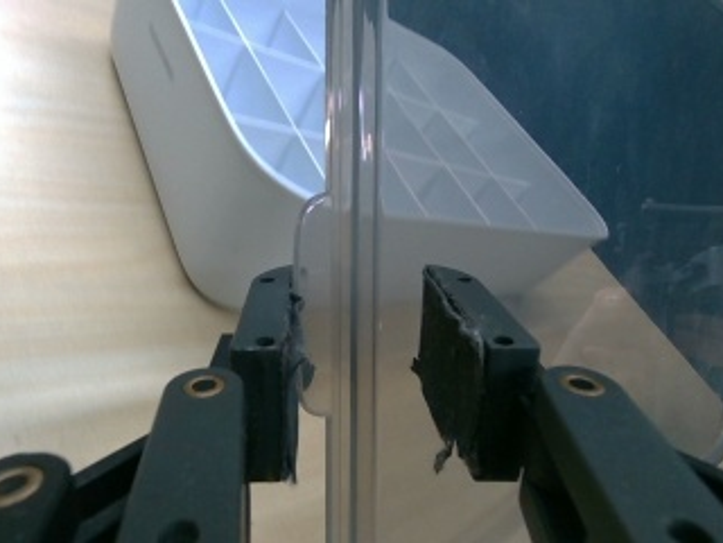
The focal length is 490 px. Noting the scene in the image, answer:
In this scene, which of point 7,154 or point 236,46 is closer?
point 7,154

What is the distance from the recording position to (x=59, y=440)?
149 millimetres

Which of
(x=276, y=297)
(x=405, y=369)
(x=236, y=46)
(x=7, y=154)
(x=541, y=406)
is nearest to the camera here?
(x=541, y=406)

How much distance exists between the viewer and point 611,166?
0.682 feet

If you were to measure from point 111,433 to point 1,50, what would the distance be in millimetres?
218

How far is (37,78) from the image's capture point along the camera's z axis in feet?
0.808

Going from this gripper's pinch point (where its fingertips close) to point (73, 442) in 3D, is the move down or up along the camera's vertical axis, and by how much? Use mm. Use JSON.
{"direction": "down", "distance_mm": 48}

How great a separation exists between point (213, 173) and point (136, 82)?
11.1cm

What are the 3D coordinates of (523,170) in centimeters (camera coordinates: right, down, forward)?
(5.7, -3.6, 17.8)

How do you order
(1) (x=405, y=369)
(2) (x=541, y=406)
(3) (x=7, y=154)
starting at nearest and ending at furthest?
(2) (x=541, y=406) → (1) (x=405, y=369) → (3) (x=7, y=154)

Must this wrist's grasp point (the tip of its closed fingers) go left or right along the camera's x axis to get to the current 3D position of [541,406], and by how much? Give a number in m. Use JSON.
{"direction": "right", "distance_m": 0.024}

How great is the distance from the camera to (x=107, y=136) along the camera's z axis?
9.78 inches

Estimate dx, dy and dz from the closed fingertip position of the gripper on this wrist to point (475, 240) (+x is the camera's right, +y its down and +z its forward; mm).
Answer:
(35, -17, 45)

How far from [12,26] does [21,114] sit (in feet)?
0.263

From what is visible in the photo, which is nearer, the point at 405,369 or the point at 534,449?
the point at 534,449

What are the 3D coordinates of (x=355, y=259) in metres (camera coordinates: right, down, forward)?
(-0.001, -0.002, 0.088)

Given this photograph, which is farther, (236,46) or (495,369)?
(236,46)

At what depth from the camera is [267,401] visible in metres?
0.073

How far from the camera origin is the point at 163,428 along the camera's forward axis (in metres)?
0.058

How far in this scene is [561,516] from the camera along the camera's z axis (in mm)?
67

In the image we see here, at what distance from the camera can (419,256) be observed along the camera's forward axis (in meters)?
0.135

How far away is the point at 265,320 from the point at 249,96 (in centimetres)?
23.8

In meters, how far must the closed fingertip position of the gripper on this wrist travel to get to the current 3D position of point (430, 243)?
0.037

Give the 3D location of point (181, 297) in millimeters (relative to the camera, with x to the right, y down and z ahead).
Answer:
(-80, 12, 212)

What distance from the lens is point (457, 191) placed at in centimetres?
15.8

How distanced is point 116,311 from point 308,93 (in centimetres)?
20.1
